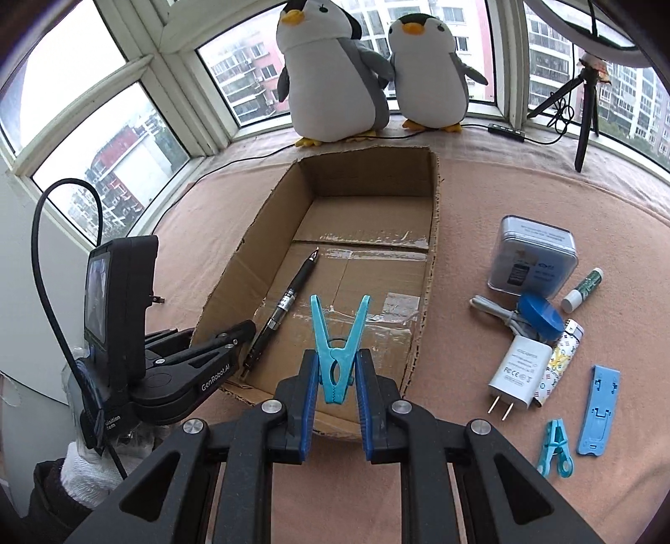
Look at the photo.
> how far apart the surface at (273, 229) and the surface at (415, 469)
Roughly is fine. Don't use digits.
Twenty-six centimetres
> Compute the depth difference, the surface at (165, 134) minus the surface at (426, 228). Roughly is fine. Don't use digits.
Twenty-three centimetres
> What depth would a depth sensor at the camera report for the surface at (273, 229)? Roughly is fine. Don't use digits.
Twenty-seven centimetres
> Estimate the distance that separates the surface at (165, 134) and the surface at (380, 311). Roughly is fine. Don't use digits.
Seventy centimetres
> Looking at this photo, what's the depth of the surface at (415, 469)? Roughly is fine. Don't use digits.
Five centimetres
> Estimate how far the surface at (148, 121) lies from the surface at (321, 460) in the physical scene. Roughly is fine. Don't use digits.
Seventy-seven centimetres
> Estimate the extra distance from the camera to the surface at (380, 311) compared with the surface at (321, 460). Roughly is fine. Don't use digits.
Five centimetres
